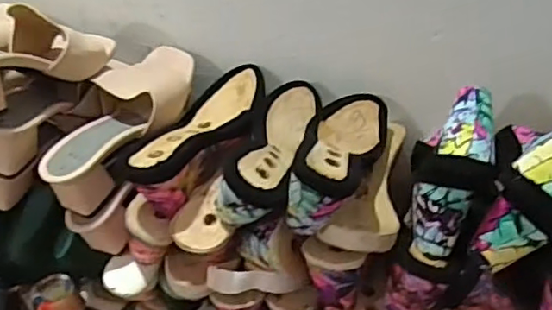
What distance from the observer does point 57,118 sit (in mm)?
662

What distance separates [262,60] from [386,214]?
240 mm

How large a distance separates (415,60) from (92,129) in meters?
0.375

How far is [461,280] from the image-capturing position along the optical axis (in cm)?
58.0

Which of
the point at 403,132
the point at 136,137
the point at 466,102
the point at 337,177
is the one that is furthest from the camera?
the point at 403,132

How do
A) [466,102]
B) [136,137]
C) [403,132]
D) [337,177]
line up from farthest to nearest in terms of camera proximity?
1. [403,132]
2. [136,137]
3. [466,102]
4. [337,177]

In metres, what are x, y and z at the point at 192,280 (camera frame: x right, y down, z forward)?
(-0.088, 0.132, 0.626)

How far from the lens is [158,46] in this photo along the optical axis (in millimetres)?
733

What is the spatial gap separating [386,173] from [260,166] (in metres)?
0.172

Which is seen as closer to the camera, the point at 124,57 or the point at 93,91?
the point at 93,91

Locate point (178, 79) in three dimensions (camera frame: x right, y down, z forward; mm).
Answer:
(-112, -86, 680)

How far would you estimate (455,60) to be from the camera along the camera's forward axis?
26.91 inches

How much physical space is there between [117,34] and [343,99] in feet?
0.979

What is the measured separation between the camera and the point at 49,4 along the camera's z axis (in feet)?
2.373

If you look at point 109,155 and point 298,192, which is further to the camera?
point 109,155

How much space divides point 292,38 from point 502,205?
0.305 meters

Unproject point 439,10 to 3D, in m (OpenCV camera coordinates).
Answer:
(0.183, -0.162, 0.668)

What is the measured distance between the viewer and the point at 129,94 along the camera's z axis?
0.631 meters

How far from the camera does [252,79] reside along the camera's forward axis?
712mm

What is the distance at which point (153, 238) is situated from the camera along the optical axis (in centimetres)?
59.8

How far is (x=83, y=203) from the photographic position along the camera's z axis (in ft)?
2.026

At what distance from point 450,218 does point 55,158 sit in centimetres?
39.8

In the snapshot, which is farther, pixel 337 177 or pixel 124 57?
pixel 124 57
